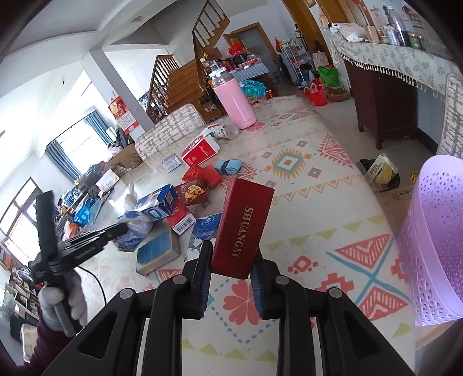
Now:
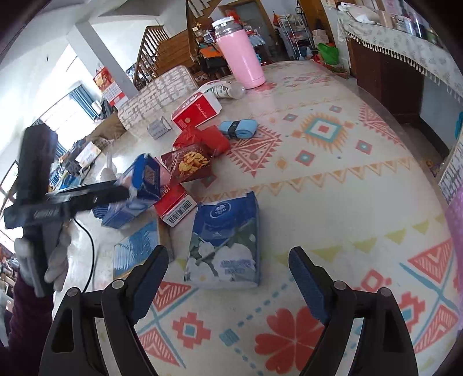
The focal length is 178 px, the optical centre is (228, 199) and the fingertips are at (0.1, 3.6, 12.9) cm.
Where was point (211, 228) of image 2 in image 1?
[202, 231]
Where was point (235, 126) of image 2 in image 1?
[225, 165]
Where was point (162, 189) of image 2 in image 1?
[174, 209]
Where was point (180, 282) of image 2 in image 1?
[181, 268]
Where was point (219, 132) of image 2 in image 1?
[214, 169]
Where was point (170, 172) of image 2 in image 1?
[179, 198]
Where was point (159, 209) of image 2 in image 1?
[171, 222]
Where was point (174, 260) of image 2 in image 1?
[180, 255]
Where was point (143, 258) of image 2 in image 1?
[159, 254]
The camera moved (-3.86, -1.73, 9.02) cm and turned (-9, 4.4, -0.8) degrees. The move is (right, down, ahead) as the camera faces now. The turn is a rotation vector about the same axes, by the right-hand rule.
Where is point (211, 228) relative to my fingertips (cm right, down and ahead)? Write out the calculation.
In image 1: (202, 231)
Lens distortion: small
With the camera's turn undone = (202, 231) rotated by (9, -4.4, 0.8) degrees = (188, 202)
Shift in y = 202 - 228 = -26 px
Pixels from centre = 202 - 199 = 3 px
Depth = (focal length * move down - pixels from centre * move ahead) / shift = (178 * (-1.73) - 3 * 9.02) / (-26) = (-307.94 - 27.06) / (-26) = -335 / (-26) = 12.9 cm
Right of the camera = (x - centre x) * depth / focal length = (211 - 228) * 12.9 / 178 = -1.2 cm
Down from the camera = (y - centre y) * depth / focal length = (228 - 199) * 12.9 / 178 = 2.1 cm
Offset = (right, down, depth) - fingertips = (-1.2, 2.1, 12.9) - (0.1, 3.6, 12.9) = (-1.3, -1.5, 0.0) cm
Between the fingers? maybe
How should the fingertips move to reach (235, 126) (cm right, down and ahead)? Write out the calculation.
In image 1: (225, 165)
Lens distortion: small
With the camera's turn undone = (225, 165) rotated by (9, -4.4, 0.8) degrees = (212, 134)
Shift in x = 212 - 235 = -23 px
Pixels from centre = 212 - 228 = -16 px
Depth = (focal length * move right - pixels from centre * move ahead) / shift = (178 * (-3.86) - (-16) * 9.02) / (-23) = (-687.08 - (-144.32)) / (-23) = -542.76 / (-23) = 23.6 cm
Right of the camera ≈ 1.0 cm
Down from the camera ≈ -10.3 cm
Offset = (right, down, depth) - fingertips = (1.0, -10.3, 23.6) - (0.1, 3.6, 12.9) = (0.9, -13.9, 10.7) cm
Between the fingers? no
